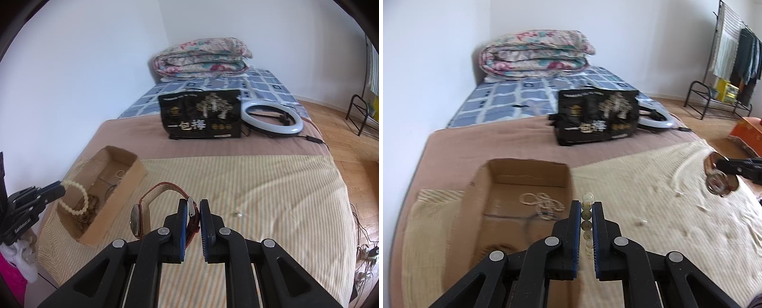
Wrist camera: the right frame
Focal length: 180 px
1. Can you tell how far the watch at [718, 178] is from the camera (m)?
About 0.152 m
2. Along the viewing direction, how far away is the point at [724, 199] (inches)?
About 12.9 in
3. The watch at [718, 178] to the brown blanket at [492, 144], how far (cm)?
About 50.0 cm
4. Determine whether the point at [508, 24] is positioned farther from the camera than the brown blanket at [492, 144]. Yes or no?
Yes
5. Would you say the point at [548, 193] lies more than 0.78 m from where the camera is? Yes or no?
No
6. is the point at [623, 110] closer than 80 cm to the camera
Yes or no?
Yes
